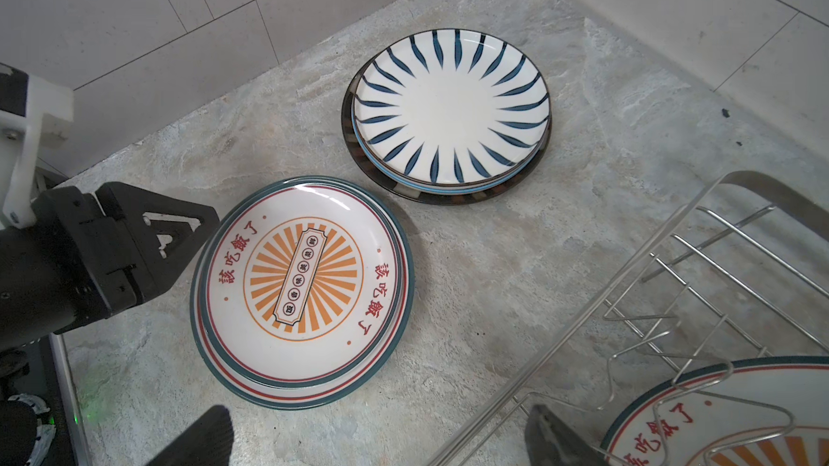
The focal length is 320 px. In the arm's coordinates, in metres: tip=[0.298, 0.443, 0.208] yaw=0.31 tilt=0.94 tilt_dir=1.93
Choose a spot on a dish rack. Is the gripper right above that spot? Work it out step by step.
Dish rack: at (723, 320)
Spot straight below the gripper: (388, 415)
Gap right in the picture ≈ 0.290 m
Gap up in the picture ≈ 0.070 m
Picture right, in the arm's axes = (cos(yaw), sin(yaw)) = (cos(0.31), sin(0.31)) = (0.952, 0.305)
Picture up, in the arm's axes = (-sin(yaw), cos(yaw)) = (-0.305, 0.952)
Move = gap right × picture right + gap up × picture up = 0.290 × (0.952, 0.305) + 0.070 × (-0.305, 0.952) = (0.255, 0.155) m
Goal = tip + move = (0.298, 0.443) + (0.255, 0.155) = (0.553, 0.598) m
Distance to move = √(0.255² + 0.155²) = 0.298 m
Lined up (within 0.02 m)? 0.298 ≥ 0.02, so no
